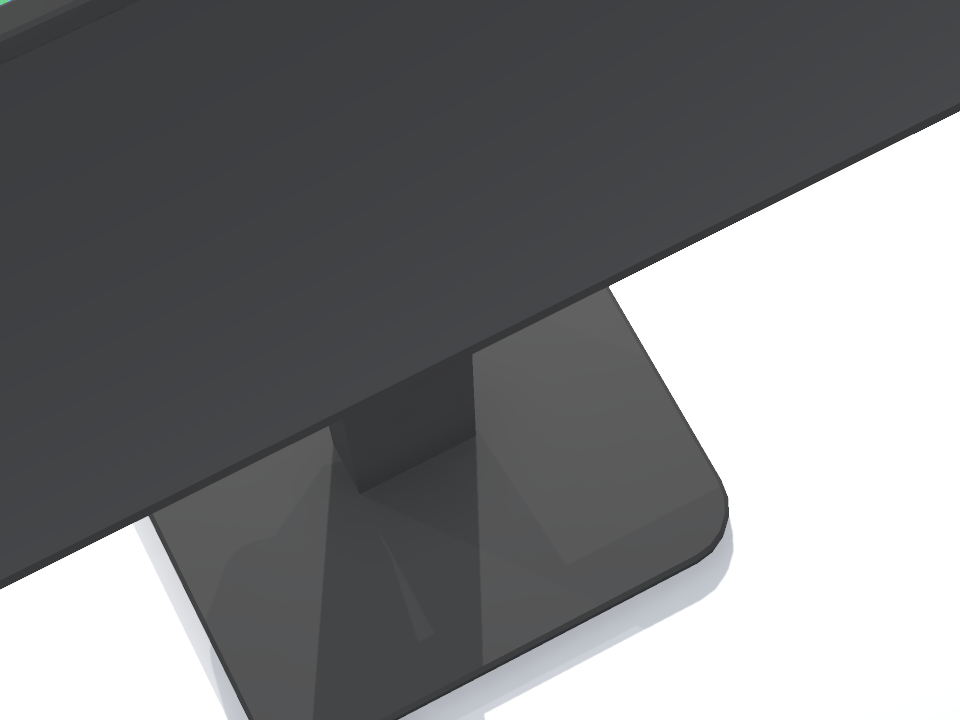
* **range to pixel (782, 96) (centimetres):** 73
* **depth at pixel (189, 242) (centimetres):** 60
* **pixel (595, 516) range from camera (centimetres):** 93
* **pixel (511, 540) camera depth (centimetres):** 93
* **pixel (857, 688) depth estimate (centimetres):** 91
